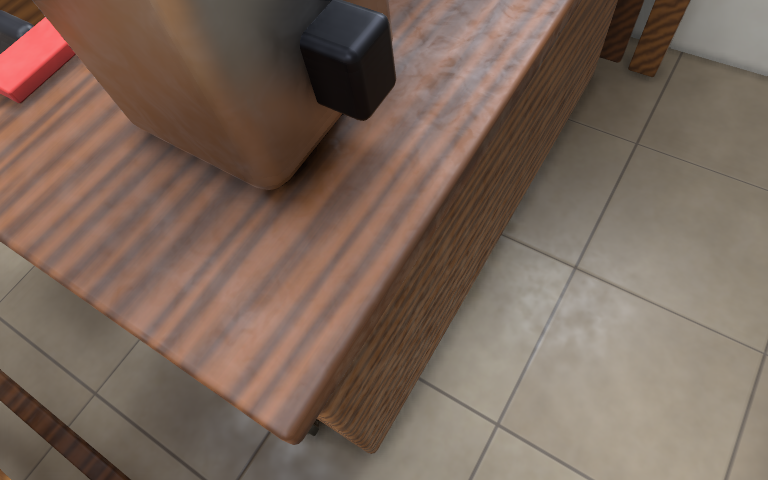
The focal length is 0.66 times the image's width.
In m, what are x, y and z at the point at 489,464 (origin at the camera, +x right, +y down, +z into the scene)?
(0.285, 0.606, 1.390)

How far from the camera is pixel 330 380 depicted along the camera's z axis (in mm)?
629

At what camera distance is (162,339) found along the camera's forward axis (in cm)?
66.8

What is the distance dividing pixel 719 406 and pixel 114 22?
161.5cm

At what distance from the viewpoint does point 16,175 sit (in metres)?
0.83

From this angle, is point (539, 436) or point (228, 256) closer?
point (228, 256)

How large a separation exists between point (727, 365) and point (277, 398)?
137.6cm

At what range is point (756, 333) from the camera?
1473 mm

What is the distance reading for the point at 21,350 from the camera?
67.15 inches

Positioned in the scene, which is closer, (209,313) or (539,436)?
(209,313)

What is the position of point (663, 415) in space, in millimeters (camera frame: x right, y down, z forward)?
(759, 477, 1399)

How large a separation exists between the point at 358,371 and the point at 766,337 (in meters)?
1.26

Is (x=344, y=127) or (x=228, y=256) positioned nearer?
(x=228, y=256)

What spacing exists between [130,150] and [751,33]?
6.691ft

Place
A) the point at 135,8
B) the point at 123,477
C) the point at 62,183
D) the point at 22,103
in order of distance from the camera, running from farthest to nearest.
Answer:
the point at 123,477
the point at 22,103
the point at 62,183
the point at 135,8

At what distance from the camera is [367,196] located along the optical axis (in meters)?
0.74

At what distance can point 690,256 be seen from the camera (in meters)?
1.60

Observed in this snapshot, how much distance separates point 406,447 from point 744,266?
1.16 meters

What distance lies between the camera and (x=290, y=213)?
0.74m

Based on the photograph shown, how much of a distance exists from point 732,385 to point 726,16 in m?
1.27

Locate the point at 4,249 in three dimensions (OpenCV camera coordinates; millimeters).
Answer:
(-1406, 35, 1908)

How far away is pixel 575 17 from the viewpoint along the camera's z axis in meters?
1.21

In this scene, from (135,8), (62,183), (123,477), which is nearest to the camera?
(135,8)
